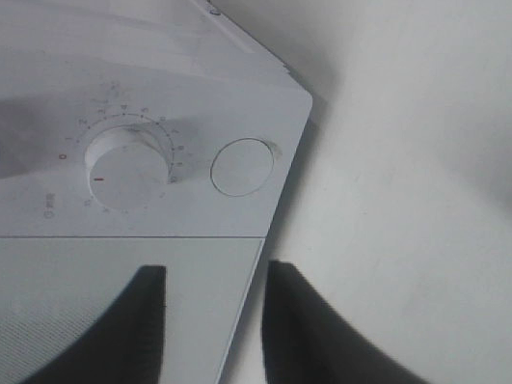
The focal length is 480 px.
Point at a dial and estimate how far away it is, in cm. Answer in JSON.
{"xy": [126, 162], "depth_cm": 21.5}
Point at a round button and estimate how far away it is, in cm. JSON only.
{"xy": [242, 168], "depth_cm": 25.4}
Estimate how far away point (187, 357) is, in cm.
32.3
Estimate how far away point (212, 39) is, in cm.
30.1
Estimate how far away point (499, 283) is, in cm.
16.3
